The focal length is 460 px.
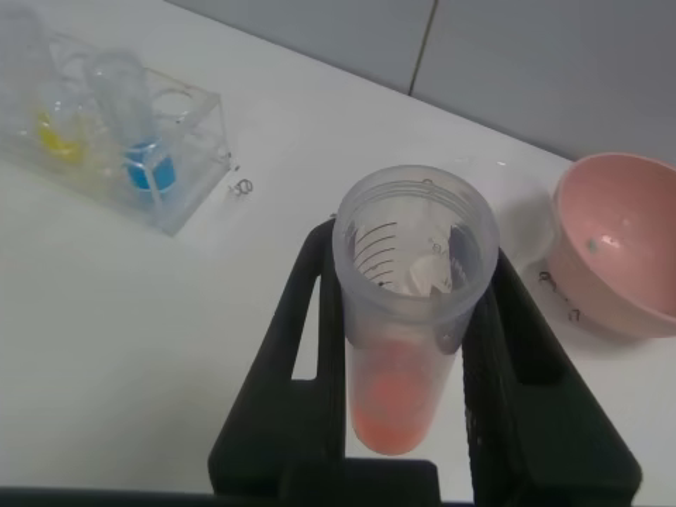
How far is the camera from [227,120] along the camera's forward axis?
0.424 meters

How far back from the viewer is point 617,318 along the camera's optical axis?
0.980 feet

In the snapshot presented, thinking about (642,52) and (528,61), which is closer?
(642,52)

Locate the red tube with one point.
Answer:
(400, 352)

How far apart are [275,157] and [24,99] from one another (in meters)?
0.180

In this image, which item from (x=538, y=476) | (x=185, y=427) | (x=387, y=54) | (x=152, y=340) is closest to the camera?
(x=538, y=476)

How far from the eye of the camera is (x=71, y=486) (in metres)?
0.252

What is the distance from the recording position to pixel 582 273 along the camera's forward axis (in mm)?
292

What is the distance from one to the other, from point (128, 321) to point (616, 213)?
0.388 m

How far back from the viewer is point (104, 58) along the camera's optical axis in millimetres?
273

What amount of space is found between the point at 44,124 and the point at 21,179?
0.063 meters

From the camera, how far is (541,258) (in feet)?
1.232

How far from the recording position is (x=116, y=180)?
36.4cm

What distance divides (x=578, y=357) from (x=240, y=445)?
32.8 centimetres

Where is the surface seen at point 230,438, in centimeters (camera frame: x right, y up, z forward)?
(-1.6, -2.8, 7.1)

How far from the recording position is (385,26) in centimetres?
43.1

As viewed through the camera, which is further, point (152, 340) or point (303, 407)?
point (152, 340)

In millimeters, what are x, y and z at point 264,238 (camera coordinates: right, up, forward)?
(-56, 11, 356)
